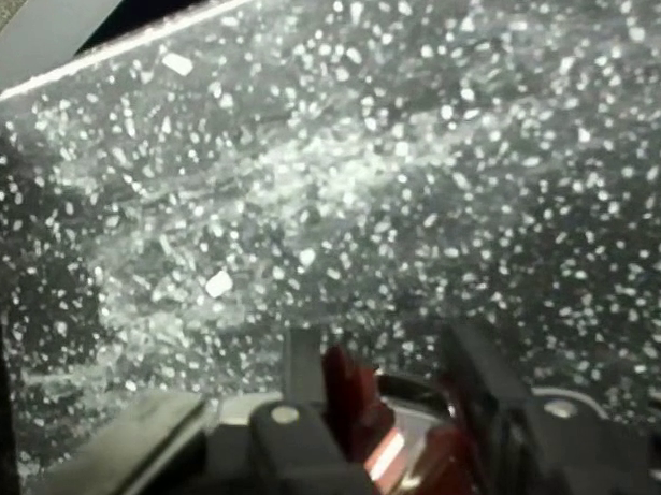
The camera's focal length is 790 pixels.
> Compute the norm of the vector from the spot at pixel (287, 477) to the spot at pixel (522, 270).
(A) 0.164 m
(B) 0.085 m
B
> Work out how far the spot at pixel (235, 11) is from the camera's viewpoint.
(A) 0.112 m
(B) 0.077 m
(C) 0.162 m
C
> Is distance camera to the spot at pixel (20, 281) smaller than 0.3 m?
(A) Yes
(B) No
A
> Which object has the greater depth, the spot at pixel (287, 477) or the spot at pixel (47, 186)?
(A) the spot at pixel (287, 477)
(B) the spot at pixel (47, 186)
B
